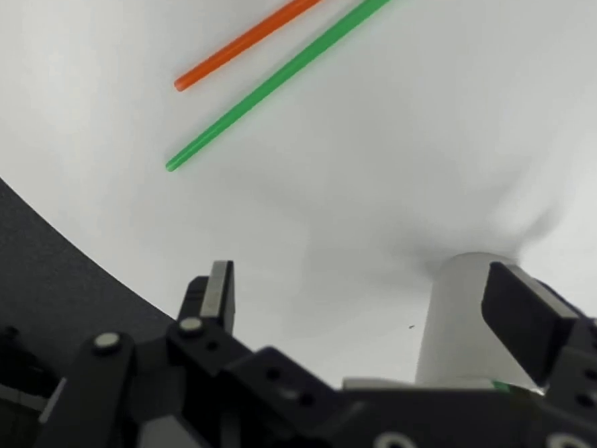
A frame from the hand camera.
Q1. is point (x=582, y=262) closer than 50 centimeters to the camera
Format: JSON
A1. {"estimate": true}

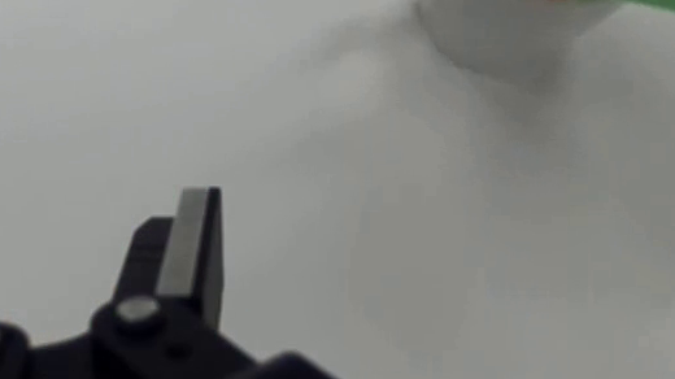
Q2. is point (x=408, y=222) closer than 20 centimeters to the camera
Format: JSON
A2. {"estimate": false}

